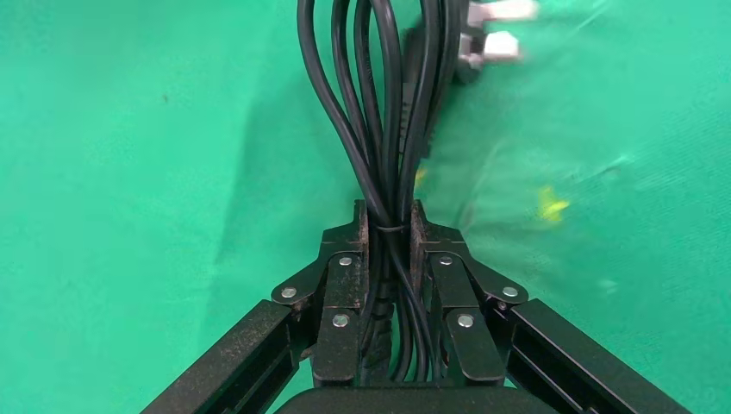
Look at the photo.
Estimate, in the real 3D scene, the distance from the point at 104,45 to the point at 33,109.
about 2.6 inches
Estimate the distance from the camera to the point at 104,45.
about 8.5 inches
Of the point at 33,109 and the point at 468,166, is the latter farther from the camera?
no
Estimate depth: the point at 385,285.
about 6.3 inches
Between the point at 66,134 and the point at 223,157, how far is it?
about 4.3 inches
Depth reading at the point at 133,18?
about 8.3 inches
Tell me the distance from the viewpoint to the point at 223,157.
about 8.2 inches
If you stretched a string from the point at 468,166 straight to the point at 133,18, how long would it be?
about 8.0 inches
